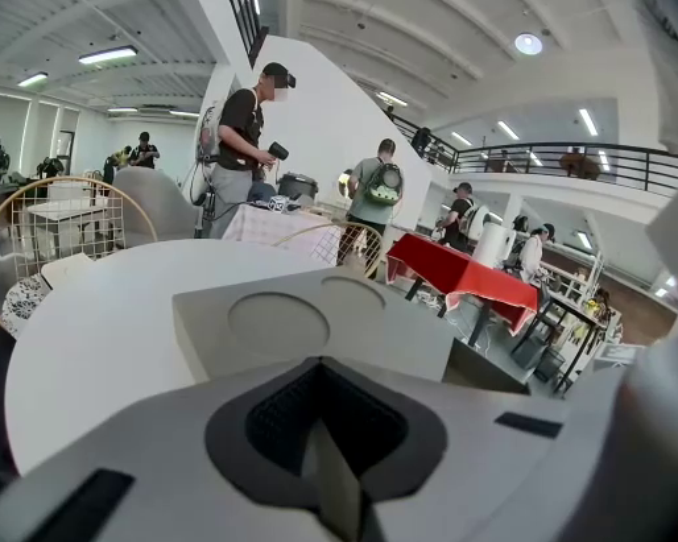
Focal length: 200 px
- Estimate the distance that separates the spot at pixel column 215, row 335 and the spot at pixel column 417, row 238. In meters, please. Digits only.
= 1.393
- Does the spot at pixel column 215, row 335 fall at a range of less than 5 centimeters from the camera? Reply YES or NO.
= NO
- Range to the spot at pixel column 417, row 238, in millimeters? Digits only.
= 1330
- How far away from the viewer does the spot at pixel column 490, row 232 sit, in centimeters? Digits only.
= 100.1
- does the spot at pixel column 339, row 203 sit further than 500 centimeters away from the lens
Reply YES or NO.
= NO
